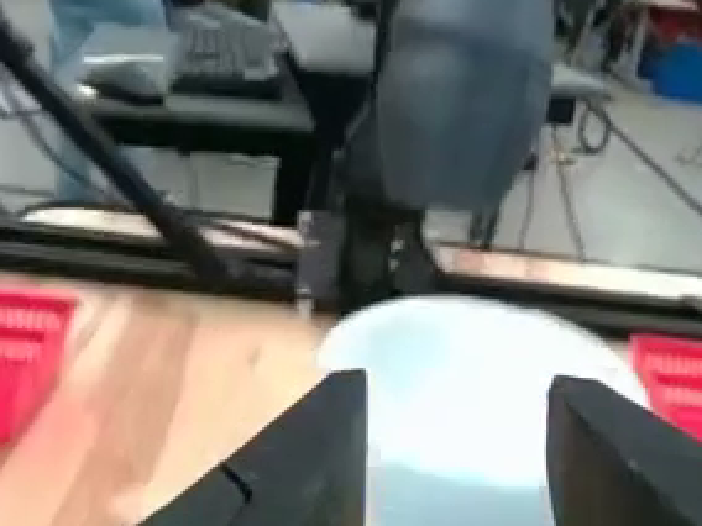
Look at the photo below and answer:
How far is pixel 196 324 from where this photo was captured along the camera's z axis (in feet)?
2.262

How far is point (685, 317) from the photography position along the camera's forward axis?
0.786 m

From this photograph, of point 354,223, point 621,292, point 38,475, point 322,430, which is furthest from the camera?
point 621,292

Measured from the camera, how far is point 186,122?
3.527 ft

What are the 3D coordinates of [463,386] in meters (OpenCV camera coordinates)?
(0.036, 0.039, 0.253)

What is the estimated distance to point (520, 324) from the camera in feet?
0.953

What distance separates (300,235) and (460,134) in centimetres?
68.4

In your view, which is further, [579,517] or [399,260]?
[399,260]

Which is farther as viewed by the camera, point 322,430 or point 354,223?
point 354,223

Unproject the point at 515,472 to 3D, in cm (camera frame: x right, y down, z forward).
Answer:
(4.4, 5.6, 21.3)

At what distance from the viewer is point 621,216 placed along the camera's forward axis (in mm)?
3729

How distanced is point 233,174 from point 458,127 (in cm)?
98.4

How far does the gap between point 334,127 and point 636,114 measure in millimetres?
4859

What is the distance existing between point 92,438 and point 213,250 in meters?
0.246

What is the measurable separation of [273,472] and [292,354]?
0.594 meters

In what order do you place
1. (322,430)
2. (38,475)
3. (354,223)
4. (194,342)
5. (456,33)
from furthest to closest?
(354,223), (194,342), (38,475), (456,33), (322,430)

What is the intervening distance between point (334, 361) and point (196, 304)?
48.9cm

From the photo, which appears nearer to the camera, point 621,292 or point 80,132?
point 80,132

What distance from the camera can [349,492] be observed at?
86 mm

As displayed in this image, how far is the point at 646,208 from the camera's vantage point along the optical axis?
12.769 feet

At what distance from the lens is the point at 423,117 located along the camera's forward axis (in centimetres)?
19.7

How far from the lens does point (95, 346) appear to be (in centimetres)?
64.3

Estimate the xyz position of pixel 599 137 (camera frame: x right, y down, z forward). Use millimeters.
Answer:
(1554, -787, 4959)
